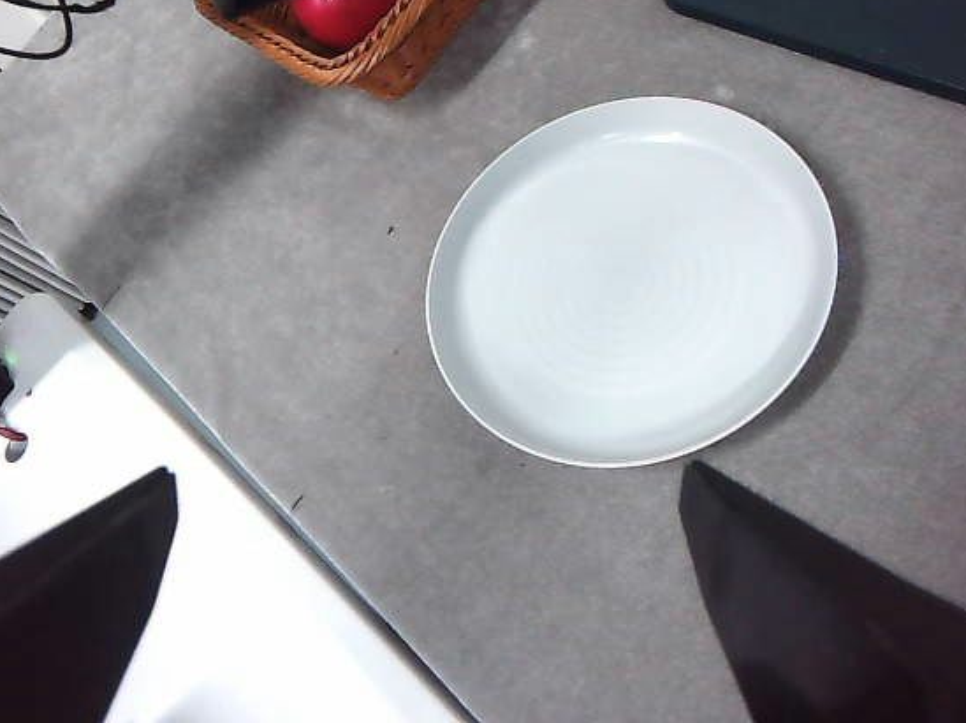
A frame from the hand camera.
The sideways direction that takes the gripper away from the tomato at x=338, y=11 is right.
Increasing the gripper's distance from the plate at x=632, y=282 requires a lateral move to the left.
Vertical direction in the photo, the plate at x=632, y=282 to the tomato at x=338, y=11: up.
